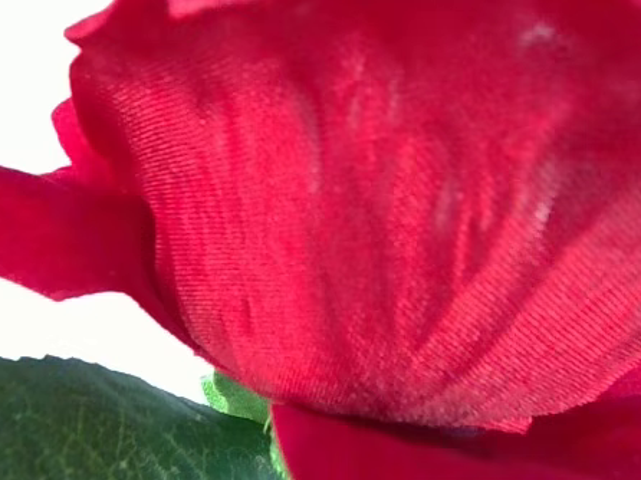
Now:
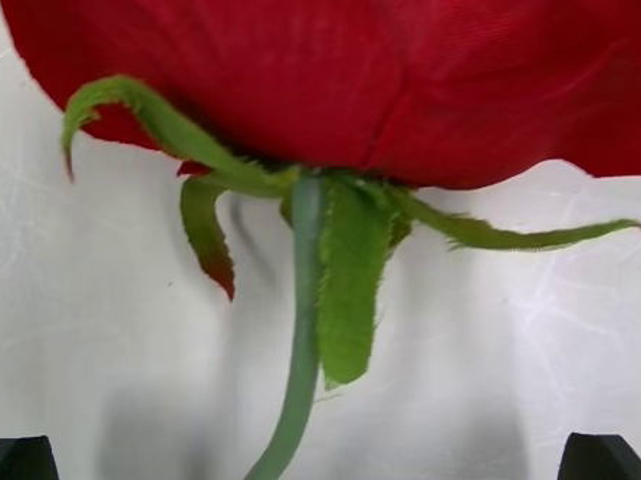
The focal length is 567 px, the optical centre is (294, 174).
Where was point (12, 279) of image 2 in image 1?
out of view
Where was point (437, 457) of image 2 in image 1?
out of view
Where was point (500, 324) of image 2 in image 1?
out of view
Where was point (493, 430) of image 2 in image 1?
out of view
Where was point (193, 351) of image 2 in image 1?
out of view
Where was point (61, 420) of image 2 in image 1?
out of view
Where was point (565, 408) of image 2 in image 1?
out of view
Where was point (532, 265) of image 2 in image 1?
out of view
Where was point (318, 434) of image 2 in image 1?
out of view
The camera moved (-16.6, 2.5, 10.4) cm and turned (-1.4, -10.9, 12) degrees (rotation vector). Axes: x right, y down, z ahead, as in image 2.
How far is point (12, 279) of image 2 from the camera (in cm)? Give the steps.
In image 1: out of view, so can't triangulate
Depth ≈ 11.6 cm
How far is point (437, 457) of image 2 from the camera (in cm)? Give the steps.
In image 1: out of view, so can't triangulate
Depth ≈ 11.6 cm
